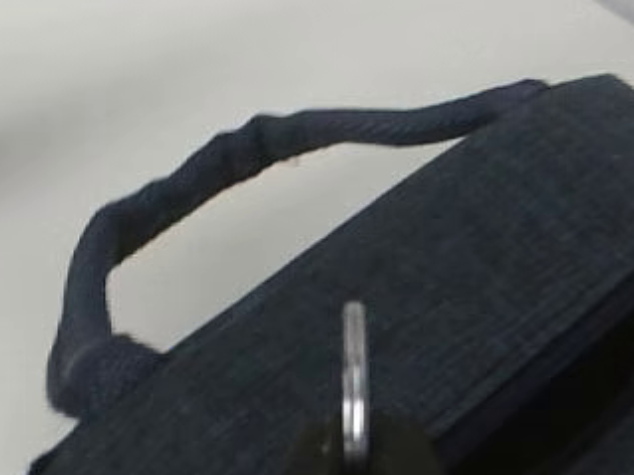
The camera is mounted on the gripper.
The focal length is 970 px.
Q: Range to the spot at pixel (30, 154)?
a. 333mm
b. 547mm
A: b.
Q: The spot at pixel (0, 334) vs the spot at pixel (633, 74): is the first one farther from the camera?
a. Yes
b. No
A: b.
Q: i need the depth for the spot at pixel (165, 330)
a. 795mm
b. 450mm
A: b.
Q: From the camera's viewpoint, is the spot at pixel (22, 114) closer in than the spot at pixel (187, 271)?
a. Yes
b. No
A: b.
